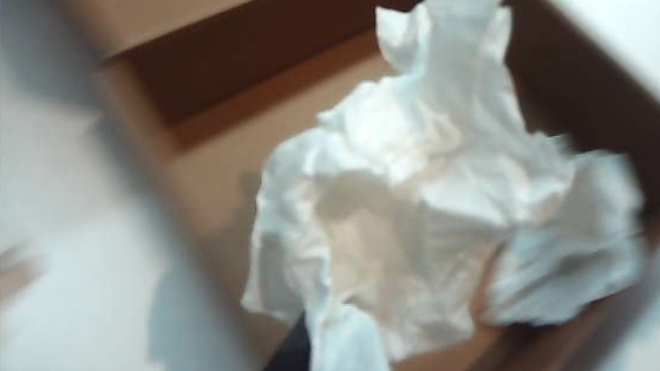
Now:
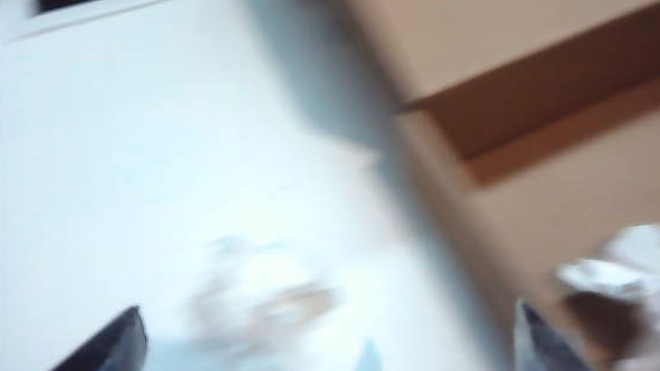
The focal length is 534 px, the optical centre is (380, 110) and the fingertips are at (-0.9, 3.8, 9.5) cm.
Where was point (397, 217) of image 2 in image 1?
[116, 178]
